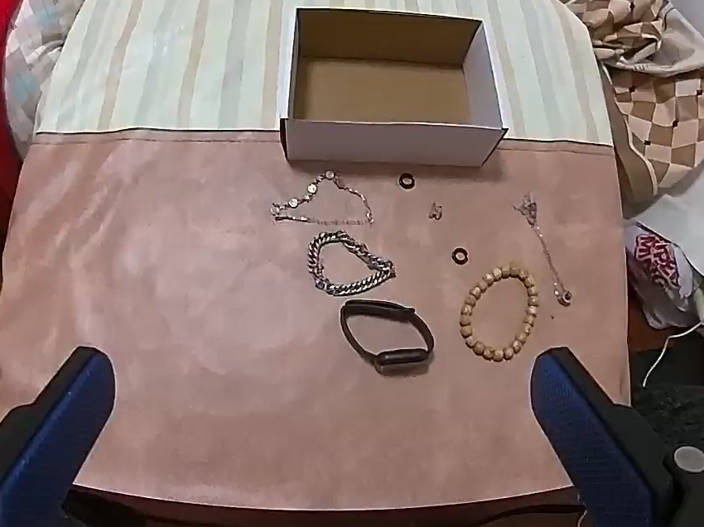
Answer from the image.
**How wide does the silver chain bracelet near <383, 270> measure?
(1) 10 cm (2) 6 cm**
2

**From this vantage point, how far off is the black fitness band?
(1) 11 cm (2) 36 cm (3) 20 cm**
2

